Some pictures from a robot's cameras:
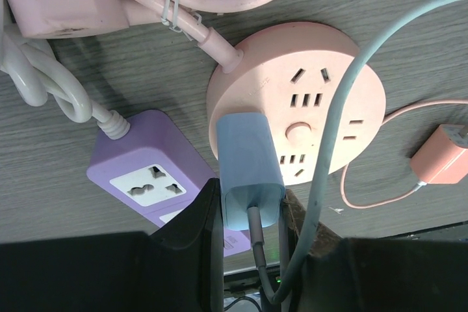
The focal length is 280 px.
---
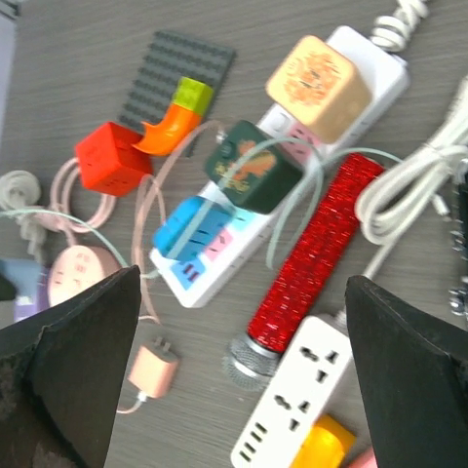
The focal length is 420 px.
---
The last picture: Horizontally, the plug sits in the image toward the left.
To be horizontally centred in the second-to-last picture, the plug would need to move left.
